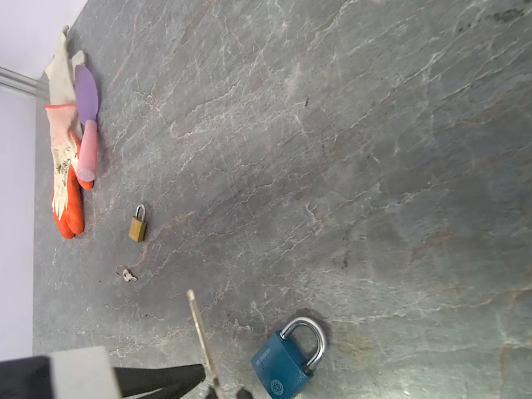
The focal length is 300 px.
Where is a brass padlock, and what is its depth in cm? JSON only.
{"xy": [138, 222], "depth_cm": 36.3}
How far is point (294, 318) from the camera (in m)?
0.225
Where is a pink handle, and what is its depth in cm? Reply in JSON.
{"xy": [85, 174], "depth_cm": 43.1}
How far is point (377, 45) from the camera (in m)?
0.190
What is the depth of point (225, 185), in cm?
27.8
